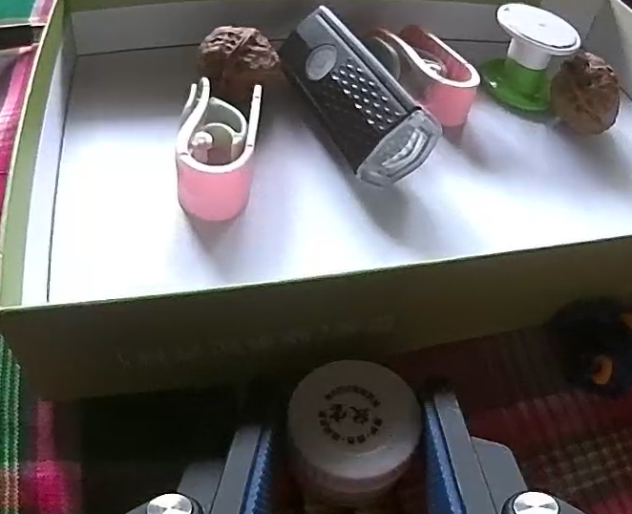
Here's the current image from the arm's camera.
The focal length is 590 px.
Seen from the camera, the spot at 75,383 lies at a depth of 121 millimeters.
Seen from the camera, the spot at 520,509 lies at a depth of 76 millimeters.
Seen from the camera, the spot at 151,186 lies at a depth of 168 millimeters.
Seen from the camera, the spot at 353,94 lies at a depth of 172 millimeters.
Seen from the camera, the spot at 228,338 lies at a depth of 118 millimeters.
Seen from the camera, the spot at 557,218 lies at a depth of 180 millimeters.
